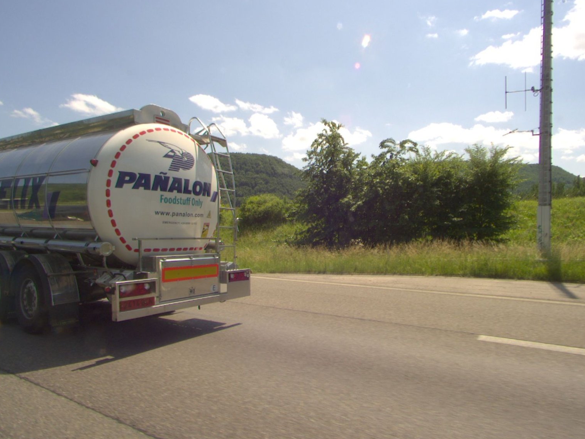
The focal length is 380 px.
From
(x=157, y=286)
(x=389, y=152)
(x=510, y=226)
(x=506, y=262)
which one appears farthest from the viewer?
(x=389, y=152)

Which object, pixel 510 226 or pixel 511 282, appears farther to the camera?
pixel 510 226

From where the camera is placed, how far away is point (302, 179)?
78.3 feet

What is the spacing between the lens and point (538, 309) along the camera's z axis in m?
7.64

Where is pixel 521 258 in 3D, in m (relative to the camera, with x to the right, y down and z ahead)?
(8.95, 1.47, 14.21)

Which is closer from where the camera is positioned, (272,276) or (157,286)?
(157,286)

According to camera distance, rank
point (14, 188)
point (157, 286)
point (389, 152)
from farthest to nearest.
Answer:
point (389, 152) → point (14, 188) → point (157, 286)

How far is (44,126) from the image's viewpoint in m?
7.41

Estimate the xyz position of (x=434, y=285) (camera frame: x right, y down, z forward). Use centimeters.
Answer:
(460, 204, 1194)

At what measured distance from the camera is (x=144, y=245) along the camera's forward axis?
5.40 metres

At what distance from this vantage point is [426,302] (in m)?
8.56

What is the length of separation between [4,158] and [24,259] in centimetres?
225

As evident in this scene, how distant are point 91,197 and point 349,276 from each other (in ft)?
35.7

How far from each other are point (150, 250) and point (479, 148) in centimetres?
1903

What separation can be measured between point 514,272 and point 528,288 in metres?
2.82

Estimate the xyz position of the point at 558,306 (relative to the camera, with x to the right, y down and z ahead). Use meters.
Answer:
(5.94, 1.86, 8.03)

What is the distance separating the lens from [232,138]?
21.5ft

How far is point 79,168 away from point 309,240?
1778cm

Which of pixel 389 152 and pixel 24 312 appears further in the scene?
pixel 389 152

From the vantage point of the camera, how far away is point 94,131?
20.8ft

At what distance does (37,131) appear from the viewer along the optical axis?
305 inches

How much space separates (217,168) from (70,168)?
2.02m

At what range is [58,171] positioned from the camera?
232 inches
